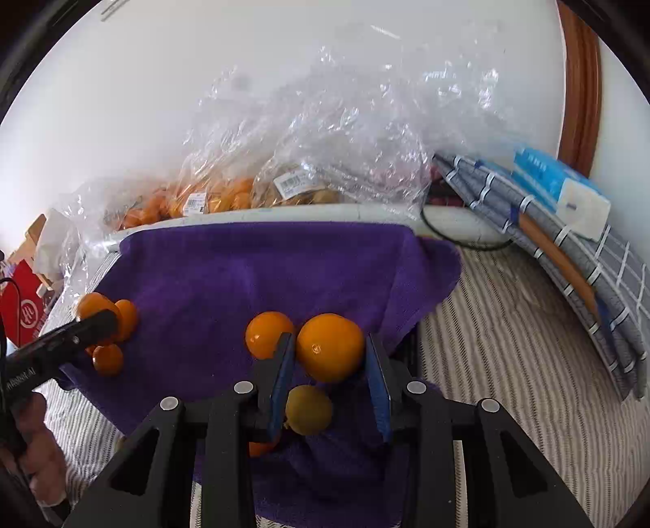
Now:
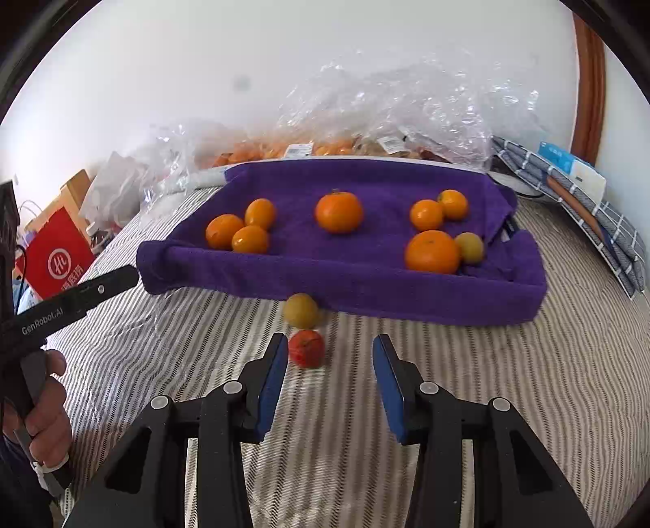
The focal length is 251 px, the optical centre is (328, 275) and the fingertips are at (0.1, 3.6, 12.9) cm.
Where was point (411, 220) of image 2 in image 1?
[246, 342]
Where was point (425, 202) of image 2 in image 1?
[264, 319]
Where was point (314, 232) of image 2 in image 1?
[167, 342]
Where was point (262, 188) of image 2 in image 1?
[145, 267]
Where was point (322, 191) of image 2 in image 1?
[193, 272]
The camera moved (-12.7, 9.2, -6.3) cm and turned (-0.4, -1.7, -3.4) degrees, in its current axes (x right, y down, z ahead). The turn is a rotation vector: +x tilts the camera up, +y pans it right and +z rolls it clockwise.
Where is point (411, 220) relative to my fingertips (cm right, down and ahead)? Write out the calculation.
In image 1: (246, 342)
Lens distortion: small
Without the rotation = (246, 342) rotated by (0.4, 1.7, 3.4) degrees = (251, 335)
Shift in x = 251 - 411 = -160 px
Pixels from centre = 251 - 328 = -77 px
Depth = (focal length * move right - pixels from centre * move ahead) / shift = (251 * (-12.7) - (-77) * (-6.3)) / (-160) = (-3187.7 - 485.1) / (-160) = -3672.8 / (-160) = 23.0 cm
Right of the camera ~ 8.0 cm
Down from the camera ~ -5.4 cm
From the fingertips = (right, down, depth) - fingertips = (8.0, -5.4, 23.0) - (0.1, 3.6, 12.9) = (7.9, -9.0, 10.1) cm
Would the fingertips close on that exact spot? no
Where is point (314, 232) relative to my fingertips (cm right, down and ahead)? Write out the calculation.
In image 1: (167, 342)
Lens distortion: too large to triangulate
Estimated depth ~ 24.3 cm
Right of the camera = (x - centre x) * depth / focal length = (314 - 328) * 24.3 / 251 = -1.4 cm
Down from the camera = (y - centre y) * depth / focal length = (232 - 275) * 24.3 / 251 = -4.2 cm
From the fingertips = (right, down, depth) - fingertips = (-1.4, -4.2, 24.3) - (0.1, 3.6, 12.9) = (-1.5, -7.8, 11.4) cm
Would the fingertips close on that exact spot? no
